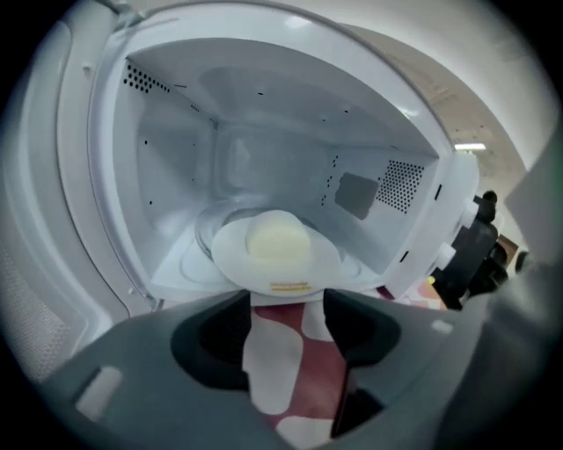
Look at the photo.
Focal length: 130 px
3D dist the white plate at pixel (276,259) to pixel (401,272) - 0.18 m.
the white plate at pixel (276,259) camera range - 0.14 m.
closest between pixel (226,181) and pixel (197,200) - Pixel (197,200).
